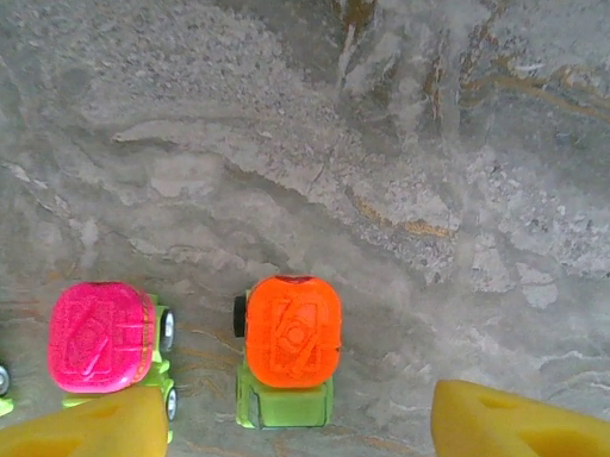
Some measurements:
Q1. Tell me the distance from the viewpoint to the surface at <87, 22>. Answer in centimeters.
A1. ~15.9 centimeters

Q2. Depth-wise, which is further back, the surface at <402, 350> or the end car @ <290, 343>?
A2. the surface at <402, 350>

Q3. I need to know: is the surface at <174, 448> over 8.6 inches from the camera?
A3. no

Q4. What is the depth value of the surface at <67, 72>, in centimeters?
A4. ~15.8 centimeters

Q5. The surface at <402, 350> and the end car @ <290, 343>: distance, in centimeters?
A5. ~5.2 centimeters

